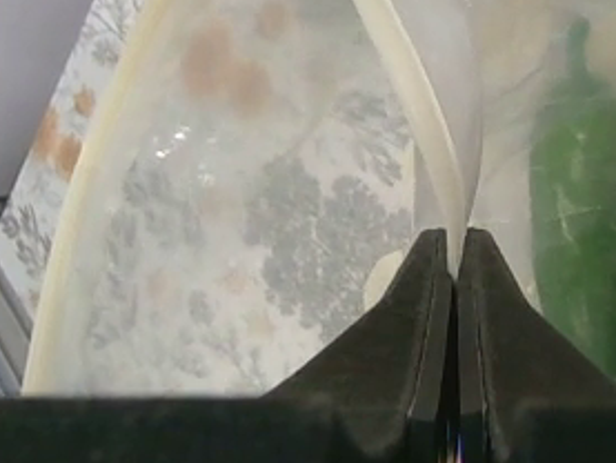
Along the camera's viewing axis, the surface at (490, 243) is 14 centimeters out.
Of the surface at (470, 279) and the surface at (3, 99), the camera is farther from the surface at (3, 99).
Looking at the surface at (428, 361) and the surface at (90, 47), the one further back is the surface at (90, 47).
From the viewpoint of this photo, the surface at (477, 266) is 12 centimeters away.
From the lens, the surface at (103, 406) is about 4 centimeters away.
